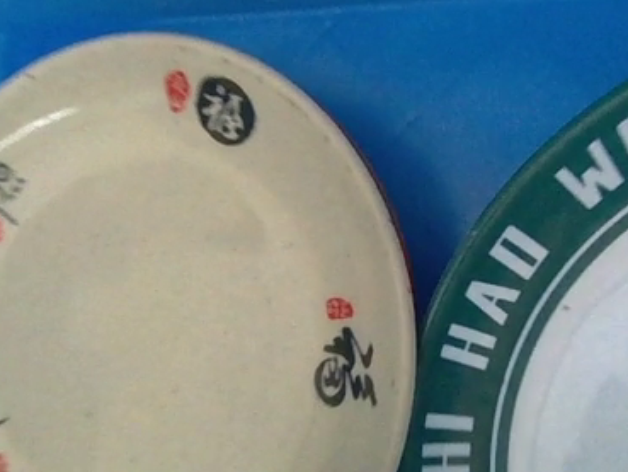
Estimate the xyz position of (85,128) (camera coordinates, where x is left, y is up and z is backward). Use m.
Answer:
(0.060, 0.028, -0.178)

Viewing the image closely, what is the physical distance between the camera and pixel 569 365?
0.137 metres

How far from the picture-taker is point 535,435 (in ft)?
0.452

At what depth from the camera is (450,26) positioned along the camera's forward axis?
17.1 cm

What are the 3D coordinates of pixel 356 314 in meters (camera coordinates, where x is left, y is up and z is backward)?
(-0.009, -0.017, -0.143)

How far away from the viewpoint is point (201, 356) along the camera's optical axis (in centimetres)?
16.4

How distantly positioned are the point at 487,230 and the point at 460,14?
0.064 m

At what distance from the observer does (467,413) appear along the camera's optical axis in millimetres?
137

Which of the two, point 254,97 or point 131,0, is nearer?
point 254,97

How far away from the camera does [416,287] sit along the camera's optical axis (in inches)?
6.69

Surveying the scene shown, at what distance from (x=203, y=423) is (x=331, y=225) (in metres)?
0.060

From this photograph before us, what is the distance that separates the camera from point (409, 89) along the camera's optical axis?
0.577 ft

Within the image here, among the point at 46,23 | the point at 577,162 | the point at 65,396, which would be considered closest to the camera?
the point at 577,162

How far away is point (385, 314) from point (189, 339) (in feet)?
0.184

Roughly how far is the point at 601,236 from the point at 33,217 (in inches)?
5.63

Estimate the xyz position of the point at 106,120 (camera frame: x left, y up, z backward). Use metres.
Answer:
(0.054, 0.030, -0.176)

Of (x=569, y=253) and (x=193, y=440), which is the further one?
(x=193, y=440)

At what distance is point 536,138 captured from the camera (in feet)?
0.536

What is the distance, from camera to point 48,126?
0.590 ft

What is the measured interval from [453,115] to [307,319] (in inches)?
2.54

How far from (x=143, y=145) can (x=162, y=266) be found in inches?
1.24

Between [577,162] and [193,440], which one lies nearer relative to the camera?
[577,162]

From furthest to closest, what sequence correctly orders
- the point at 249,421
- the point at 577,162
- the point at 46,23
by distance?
the point at 46,23
the point at 249,421
the point at 577,162
